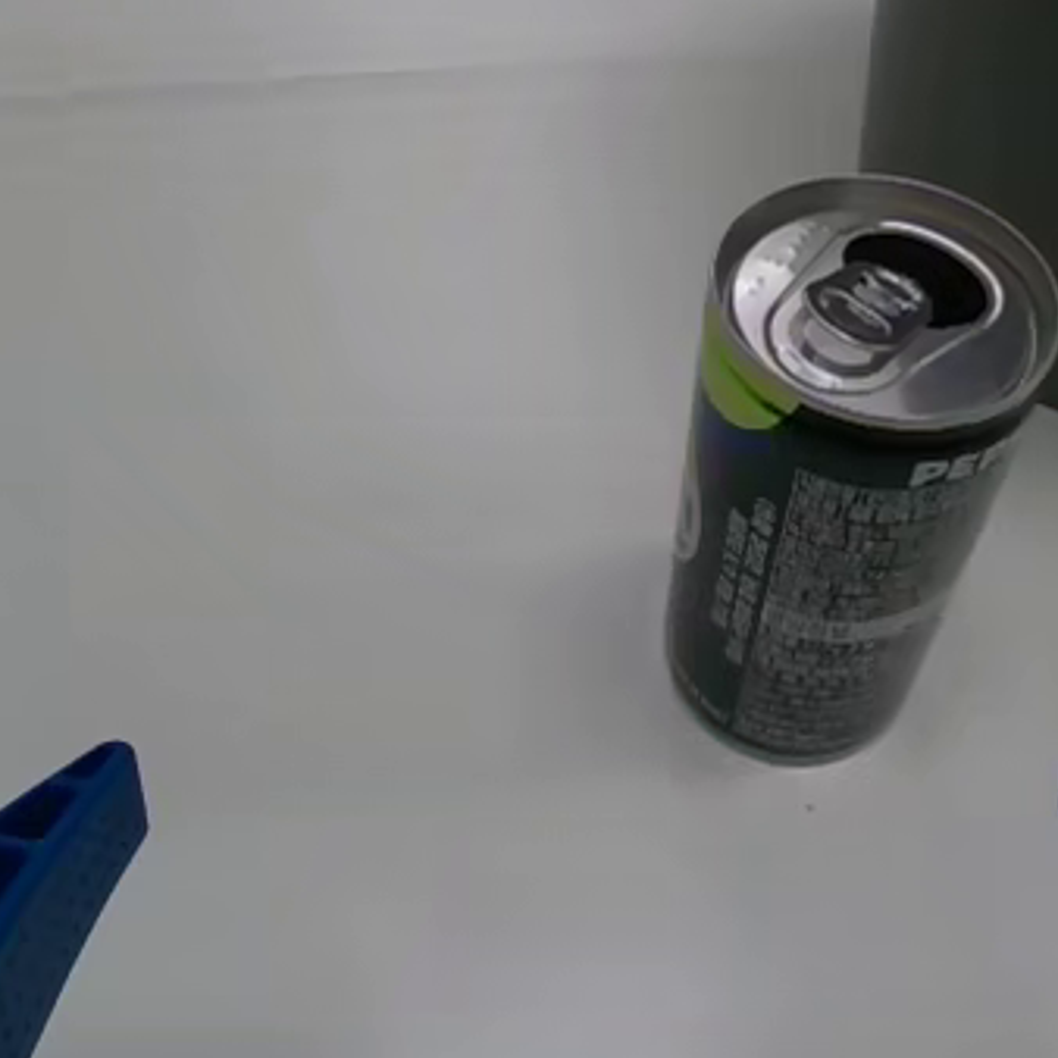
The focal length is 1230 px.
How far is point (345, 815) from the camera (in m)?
0.233
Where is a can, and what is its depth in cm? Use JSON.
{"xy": [856, 399], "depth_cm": 17.4}
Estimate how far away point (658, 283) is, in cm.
33.0
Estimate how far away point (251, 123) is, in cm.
37.1
